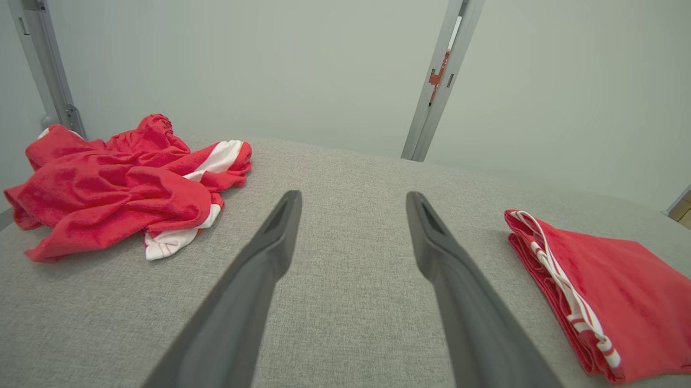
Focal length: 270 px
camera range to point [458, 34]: 63.1cm
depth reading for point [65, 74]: 67.4cm
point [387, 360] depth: 18.2cm
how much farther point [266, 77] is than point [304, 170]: 31.5cm
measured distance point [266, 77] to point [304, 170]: 43.4cm
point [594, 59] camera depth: 64.6cm
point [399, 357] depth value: 18.5cm
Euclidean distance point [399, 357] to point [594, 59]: 87.9cm
